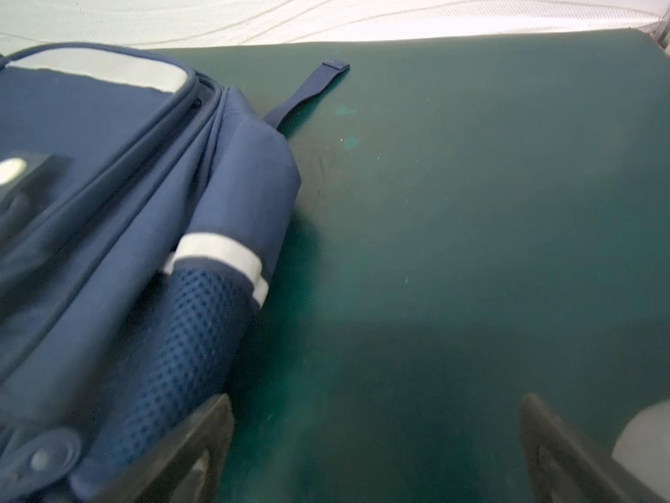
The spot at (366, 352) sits 0.158 meters from the camera.
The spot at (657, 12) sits 0.261 meters from the camera.
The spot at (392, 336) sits 0.159 meters from the camera.
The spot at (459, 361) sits 0.147 meters from the camera.
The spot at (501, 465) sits 0.122 meters from the camera.
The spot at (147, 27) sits 0.396 meters from the camera.
